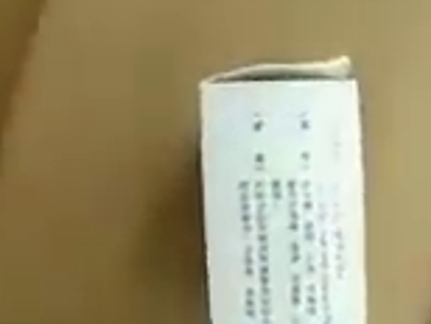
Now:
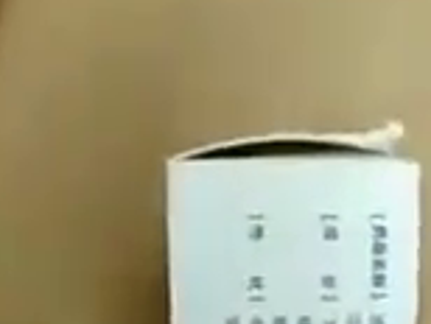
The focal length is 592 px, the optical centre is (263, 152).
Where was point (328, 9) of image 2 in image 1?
[303, 12]
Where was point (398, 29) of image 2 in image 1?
[358, 27]
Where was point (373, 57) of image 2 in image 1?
[339, 49]
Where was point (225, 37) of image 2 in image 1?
[223, 34]
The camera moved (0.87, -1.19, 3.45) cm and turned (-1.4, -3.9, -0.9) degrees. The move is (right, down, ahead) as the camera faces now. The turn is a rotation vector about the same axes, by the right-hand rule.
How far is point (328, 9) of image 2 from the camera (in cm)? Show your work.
Same point in image 1: (303, 12)
Lens distortion: small
With the camera's turn undone = (303, 12) rotated by (1.4, 3.9, 0.9) degrees = (346, -3)
Parallax in x = 346 - 328 = 18 px
Pixels from centre = 346 - 263 = 83 px
Depth = (focal length * move right - pixels from centre * move ahead) / parallax = (592 * 0.87 - 83 * 3.45) / 18 = (515.04 - 286.35) / 18 = 228.69 / 18 = 12.7 cm
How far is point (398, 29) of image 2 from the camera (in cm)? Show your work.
Same point in image 1: (358, 27)
Lens distortion: too large to triangulate
Depth by eye: about 12.9 cm
